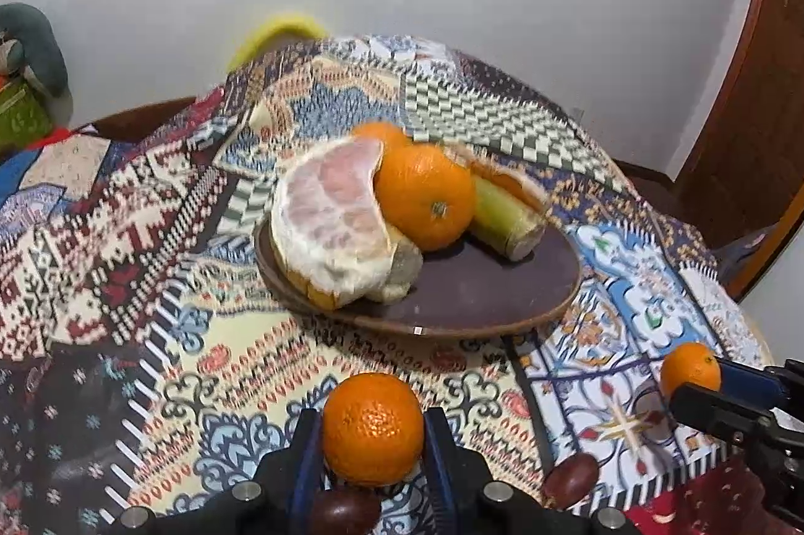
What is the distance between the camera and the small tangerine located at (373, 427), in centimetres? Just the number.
10.6
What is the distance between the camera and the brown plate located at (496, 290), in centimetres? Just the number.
20.4
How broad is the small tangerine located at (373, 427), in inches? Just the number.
1.2
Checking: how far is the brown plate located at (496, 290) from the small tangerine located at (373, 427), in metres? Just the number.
0.128
